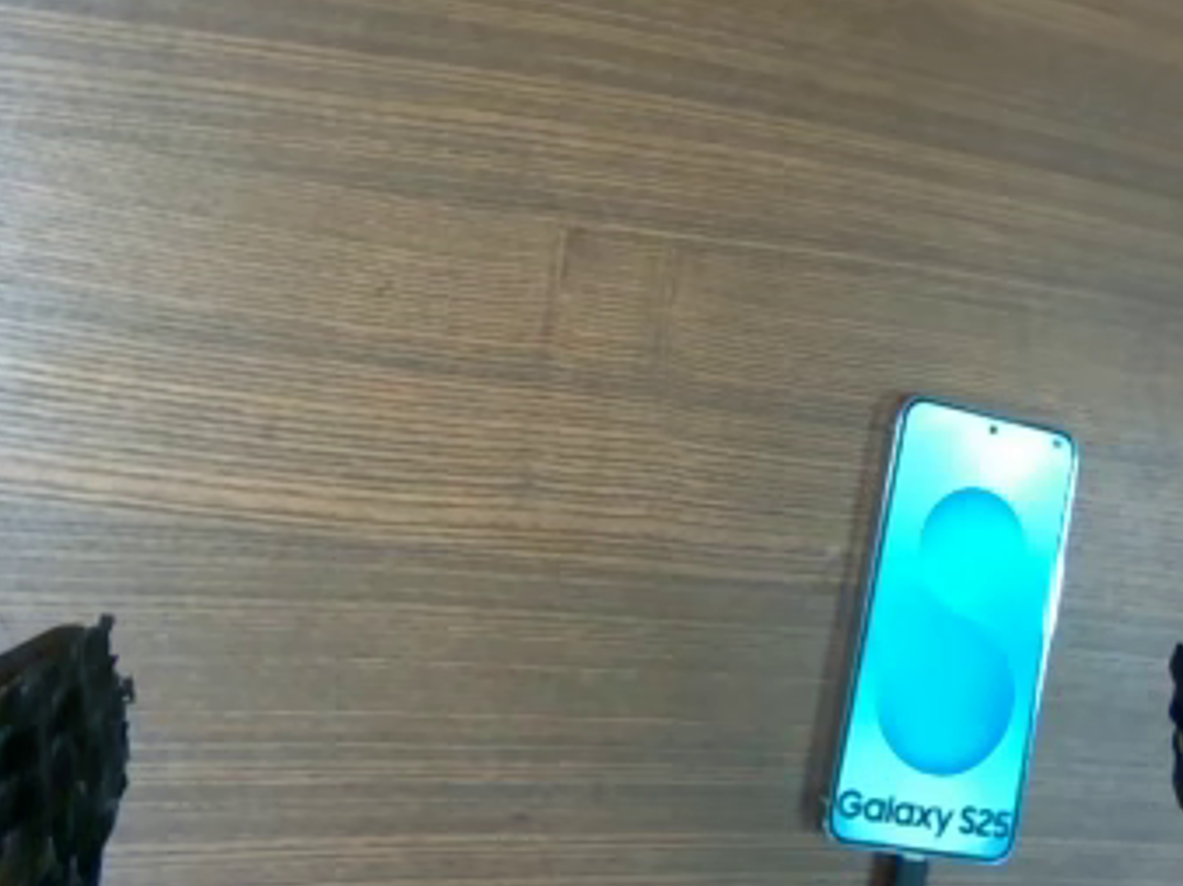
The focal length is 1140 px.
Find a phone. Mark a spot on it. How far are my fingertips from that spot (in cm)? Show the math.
Where the fingertips would meet: pixel (662, 696), depth ≈ 9.5 cm
Phone: pixel (978, 481), depth ≈ 38.9 cm
Forward = object depth − fingertip depth = 38.9 − 9.5 = 29.4 cm
Right of the fingertips ≈ 10.6 cm
Down from the fingertips ≈ 3.0 cm
Straight-line distance = √(forward² + right² + down²) = √(29.4² + 10.6² + 3.0²) = 31.4 cm
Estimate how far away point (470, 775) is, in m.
0.34
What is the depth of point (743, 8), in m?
0.39
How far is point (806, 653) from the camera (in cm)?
37.3
